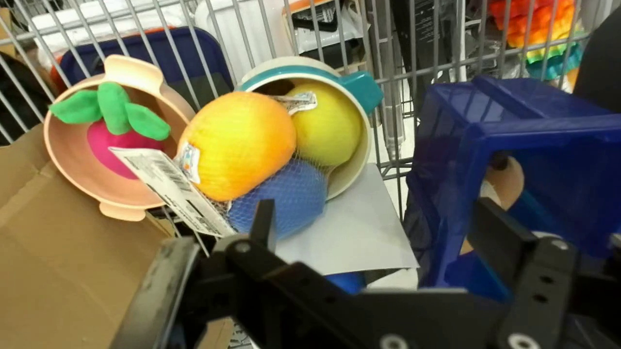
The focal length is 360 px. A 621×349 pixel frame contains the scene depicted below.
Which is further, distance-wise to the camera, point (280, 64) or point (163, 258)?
point (280, 64)

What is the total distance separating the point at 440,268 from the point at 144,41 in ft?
1.975

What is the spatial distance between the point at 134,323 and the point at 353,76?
23.9cm

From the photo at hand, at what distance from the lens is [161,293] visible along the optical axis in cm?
9.1

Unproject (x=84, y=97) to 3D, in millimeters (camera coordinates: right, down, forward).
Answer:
(-165, -57, 261)

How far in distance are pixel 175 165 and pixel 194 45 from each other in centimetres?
51.9

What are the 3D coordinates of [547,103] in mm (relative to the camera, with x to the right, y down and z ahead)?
(179, -54, 267)

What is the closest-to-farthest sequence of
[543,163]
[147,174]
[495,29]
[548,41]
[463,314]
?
1. [463,314]
2. [147,174]
3. [543,163]
4. [548,41]
5. [495,29]

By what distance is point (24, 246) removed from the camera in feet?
0.855

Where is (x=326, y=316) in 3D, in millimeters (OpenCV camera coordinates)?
(4, 31, 78)

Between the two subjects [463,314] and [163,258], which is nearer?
[463,314]

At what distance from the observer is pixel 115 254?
338mm

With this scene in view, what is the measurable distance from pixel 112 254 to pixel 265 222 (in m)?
0.268

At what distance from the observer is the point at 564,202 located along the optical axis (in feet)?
1.022

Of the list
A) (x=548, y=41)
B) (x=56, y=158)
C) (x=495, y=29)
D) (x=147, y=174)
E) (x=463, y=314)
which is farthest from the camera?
(x=495, y=29)

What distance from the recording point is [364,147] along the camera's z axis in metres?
0.304

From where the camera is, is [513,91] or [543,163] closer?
[513,91]

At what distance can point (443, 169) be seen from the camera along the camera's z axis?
0.297m

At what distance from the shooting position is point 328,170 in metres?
0.307

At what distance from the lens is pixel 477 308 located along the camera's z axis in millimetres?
86

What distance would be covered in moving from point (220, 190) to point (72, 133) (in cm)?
15.4

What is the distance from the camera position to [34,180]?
282mm

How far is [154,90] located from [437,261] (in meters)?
0.266
